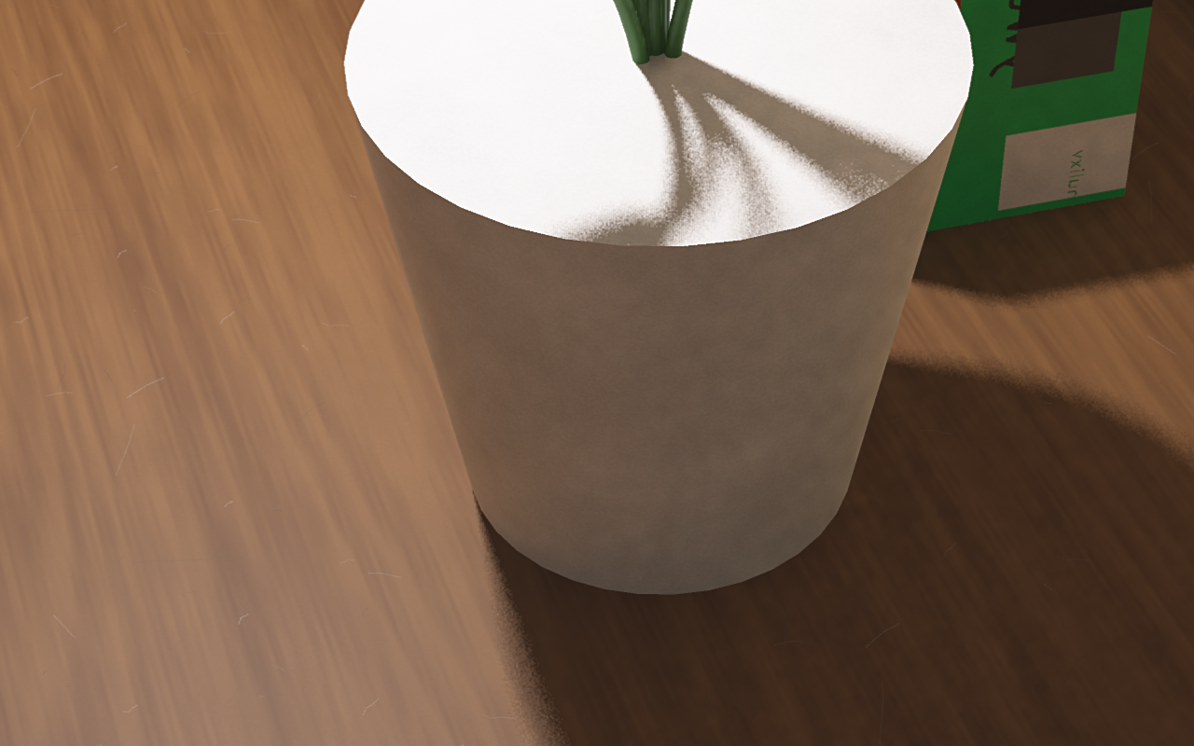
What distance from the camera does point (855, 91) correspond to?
585 mm

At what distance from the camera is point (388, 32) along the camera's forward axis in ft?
1.987

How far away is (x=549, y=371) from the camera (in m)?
0.587

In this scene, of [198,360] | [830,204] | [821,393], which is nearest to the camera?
[830,204]

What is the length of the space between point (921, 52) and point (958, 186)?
0.493ft

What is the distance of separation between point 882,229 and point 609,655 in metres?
0.131

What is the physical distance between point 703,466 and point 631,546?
0.036m

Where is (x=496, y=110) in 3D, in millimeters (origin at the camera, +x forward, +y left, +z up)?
(582, 22, 58)

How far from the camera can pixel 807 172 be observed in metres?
0.563

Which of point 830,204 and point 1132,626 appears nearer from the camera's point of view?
point 830,204

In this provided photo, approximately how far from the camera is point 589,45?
1.969 ft

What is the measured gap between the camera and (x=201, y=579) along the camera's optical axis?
655mm

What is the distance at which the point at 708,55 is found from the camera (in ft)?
1.956

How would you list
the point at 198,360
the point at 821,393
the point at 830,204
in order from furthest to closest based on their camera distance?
1. the point at 198,360
2. the point at 821,393
3. the point at 830,204

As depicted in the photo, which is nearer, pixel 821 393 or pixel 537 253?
pixel 537 253

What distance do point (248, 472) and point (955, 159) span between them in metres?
0.216

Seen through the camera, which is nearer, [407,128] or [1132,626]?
[407,128]

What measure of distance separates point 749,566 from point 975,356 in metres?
0.105

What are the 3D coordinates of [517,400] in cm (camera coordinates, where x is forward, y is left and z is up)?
(60.3, 1.8, -0.6)

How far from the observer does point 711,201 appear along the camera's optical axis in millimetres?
557

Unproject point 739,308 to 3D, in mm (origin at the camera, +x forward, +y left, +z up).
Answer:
(565, -31, 14)

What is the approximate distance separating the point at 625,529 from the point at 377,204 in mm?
177

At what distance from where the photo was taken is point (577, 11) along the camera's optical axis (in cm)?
61.0
